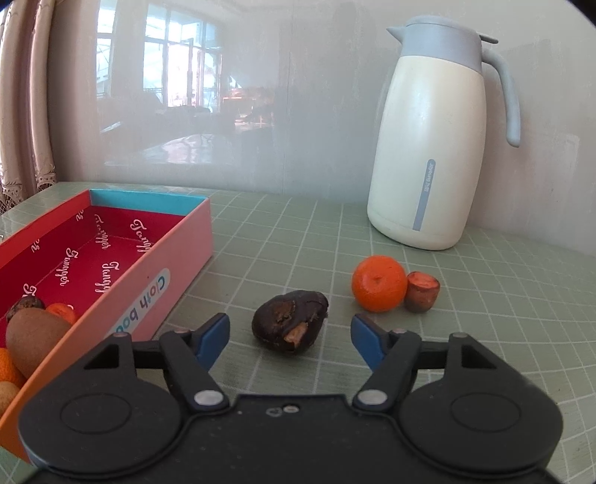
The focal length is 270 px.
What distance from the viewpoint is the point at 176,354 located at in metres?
0.07

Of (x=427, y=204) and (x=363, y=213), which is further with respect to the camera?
(x=363, y=213)

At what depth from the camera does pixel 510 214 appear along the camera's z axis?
13.60 inches

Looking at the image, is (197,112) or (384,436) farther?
(197,112)

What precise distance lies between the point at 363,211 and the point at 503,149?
24.8 centimetres

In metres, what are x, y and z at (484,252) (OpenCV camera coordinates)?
(0.235, -0.001, 0.282)

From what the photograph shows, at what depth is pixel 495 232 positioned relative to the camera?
1.109 ft

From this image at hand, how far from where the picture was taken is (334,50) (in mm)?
304

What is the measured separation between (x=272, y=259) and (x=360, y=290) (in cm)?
9.4

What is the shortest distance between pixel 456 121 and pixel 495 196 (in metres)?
0.21

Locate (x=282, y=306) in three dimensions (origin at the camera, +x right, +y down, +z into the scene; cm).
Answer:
(-0.6, 3.2, 16.4)

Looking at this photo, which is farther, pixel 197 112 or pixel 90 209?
pixel 197 112

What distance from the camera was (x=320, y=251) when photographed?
0.27 meters

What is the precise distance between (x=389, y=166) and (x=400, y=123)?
0.156 feet

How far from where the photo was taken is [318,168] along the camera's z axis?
39.6 cm

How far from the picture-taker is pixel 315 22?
28.7 centimetres

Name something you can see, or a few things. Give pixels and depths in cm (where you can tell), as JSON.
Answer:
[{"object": "dark brown shrivelled fruit", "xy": [289, 321], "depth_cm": 15.2}, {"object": "kiwi", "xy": [34, 337]}, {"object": "orange mandarin", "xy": [379, 283], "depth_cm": 18.1}, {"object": "red-lined box", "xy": [164, 257], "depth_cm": 16.5}, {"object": "grey-blue lid", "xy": [441, 42], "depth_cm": 18.2}]

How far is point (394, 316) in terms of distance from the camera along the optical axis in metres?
0.20
